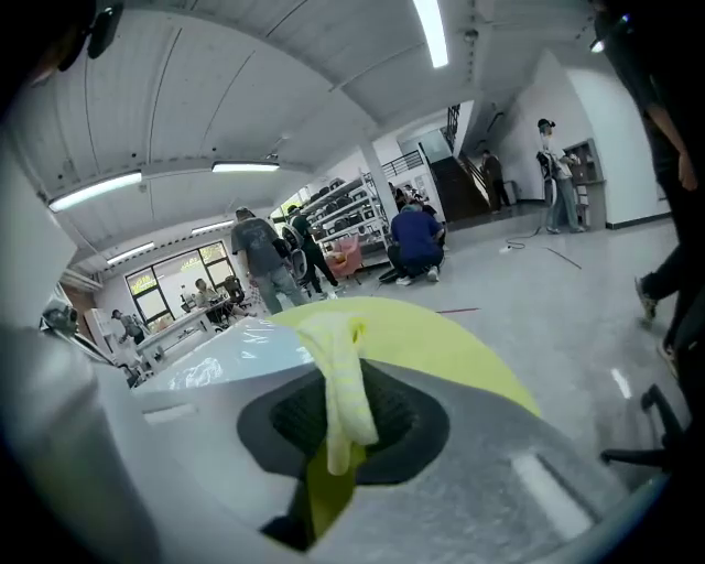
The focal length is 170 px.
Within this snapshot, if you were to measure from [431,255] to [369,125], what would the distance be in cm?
286.9

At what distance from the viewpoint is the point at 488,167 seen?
2.81m

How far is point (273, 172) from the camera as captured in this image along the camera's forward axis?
307.1 centimetres

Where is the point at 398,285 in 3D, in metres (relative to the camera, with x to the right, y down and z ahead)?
(0.675, 0.110, 2.201)

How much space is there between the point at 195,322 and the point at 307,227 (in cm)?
200.8

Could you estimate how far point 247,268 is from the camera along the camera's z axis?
1668 mm

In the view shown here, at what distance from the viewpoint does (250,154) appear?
2.23m

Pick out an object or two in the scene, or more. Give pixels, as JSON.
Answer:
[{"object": "yellow cloth", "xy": [345, 386]}]

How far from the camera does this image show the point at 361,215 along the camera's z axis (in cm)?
319.5

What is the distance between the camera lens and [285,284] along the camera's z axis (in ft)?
6.26

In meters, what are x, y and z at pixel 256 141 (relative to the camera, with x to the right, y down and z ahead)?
(-1.460, -2.160, 1.992)

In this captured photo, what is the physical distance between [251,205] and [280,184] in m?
1.13

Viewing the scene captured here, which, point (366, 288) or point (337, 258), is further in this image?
point (337, 258)

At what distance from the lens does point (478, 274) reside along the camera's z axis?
1.58 meters

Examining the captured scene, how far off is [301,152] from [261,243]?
2.44 meters

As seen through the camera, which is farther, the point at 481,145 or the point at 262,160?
the point at 481,145

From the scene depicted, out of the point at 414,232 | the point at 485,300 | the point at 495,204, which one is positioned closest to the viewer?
the point at 485,300

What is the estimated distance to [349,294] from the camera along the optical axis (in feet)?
8.49
